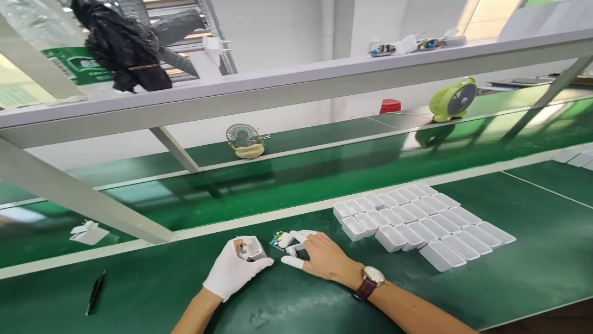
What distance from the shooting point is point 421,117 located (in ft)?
4.36

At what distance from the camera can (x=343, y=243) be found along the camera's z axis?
433mm

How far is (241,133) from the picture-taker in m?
0.84

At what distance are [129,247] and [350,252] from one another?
61.5 cm

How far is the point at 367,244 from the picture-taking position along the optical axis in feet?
1.38

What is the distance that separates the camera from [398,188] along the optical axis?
524 mm

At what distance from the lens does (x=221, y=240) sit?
46.4 cm

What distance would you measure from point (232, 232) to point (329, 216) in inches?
11.77

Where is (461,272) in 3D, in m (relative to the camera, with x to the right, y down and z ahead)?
(0.344, 0.292, 0.351)

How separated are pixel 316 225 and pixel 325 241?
99mm

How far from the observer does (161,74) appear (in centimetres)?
28.7

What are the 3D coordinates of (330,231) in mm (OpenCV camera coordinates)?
(91, 233, 457)

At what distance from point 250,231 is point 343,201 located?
297 millimetres

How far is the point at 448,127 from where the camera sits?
1.16 metres

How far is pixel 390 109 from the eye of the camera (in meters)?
2.31

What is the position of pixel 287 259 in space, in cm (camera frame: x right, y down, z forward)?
(-1.9, 26.3, 34.9)
